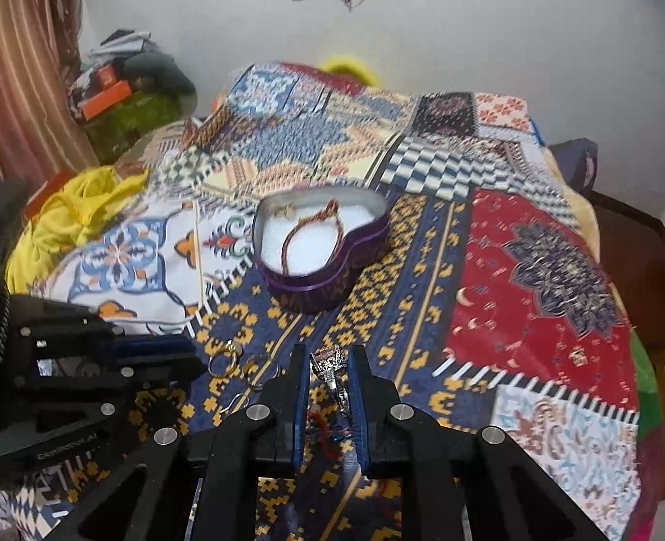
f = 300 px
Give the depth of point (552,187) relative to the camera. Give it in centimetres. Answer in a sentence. It's 31.9 cm away.
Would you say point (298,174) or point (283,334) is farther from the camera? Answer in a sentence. My answer is point (298,174).
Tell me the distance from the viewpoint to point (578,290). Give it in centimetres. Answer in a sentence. Its depth is about 16.0 cm.
